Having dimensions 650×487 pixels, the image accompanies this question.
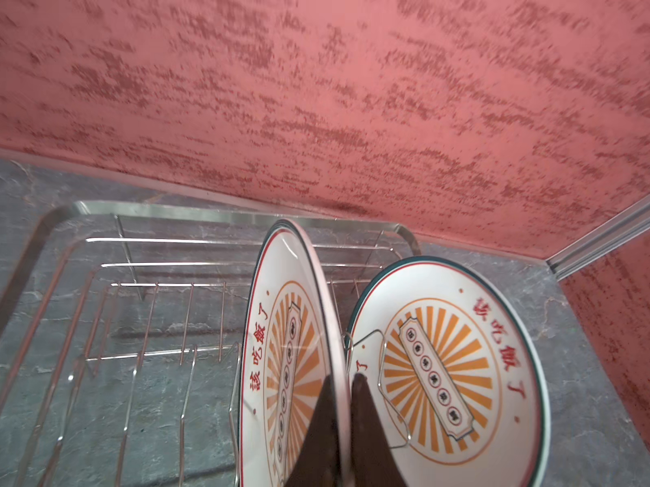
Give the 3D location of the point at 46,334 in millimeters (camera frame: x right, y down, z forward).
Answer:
(-243, 75, 256)

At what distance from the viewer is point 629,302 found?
444mm

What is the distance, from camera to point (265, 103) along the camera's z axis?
11.98 inches

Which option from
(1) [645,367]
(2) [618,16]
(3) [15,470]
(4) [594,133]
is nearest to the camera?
(3) [15,470]

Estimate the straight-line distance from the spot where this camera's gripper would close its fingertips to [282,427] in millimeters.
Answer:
91

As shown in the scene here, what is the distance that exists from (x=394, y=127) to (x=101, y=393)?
0.377 meters

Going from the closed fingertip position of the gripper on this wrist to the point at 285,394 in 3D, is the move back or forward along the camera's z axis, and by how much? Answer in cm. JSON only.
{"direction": "forward", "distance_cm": 6.9}

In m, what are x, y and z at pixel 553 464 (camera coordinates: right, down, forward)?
(0.267, 0.242, 0.309)

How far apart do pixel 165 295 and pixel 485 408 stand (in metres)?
0.304

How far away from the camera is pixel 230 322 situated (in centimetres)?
30.1

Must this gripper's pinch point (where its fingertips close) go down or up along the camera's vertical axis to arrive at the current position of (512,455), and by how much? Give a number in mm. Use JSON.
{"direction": "down", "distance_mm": 69}

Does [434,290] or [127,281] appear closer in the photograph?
[434,290]

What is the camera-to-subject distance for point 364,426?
0.230ft

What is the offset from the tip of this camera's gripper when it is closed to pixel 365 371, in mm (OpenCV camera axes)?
(34, 65, 164)

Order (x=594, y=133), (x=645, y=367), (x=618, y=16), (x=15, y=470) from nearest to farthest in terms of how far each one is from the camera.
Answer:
(x=15, y=470) < (x=618, y=16) < (x=594, y=133) < (x=645, y=367)

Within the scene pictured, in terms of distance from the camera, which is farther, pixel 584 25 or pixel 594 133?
pixel 594 133

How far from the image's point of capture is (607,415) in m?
0.365

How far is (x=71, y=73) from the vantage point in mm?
289

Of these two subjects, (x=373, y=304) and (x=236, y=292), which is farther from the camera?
(x=236, y=292)

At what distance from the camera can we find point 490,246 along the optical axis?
20.27 inches

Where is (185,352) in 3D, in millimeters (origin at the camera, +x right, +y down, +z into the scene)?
(-135, 98, 276)

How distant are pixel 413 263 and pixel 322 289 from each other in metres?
0.160

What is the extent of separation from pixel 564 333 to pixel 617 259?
185mm

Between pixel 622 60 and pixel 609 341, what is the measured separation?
447 millimetres

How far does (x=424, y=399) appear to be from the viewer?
0.715 ft

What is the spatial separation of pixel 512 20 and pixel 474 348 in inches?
10.79

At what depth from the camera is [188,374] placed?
267 millimetres
